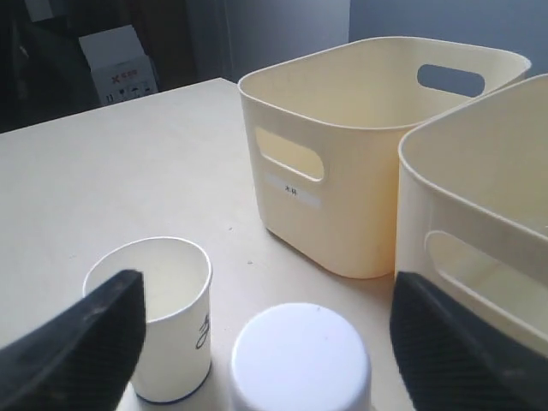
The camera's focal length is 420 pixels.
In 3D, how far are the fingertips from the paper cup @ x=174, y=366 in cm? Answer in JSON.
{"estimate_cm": 16.1}

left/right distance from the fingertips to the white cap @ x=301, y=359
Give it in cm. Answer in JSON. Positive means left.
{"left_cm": -0.8}

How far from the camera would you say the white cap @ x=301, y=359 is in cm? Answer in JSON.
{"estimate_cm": 11.7}

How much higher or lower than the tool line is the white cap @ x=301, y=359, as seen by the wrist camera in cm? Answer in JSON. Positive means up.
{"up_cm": -1.3}

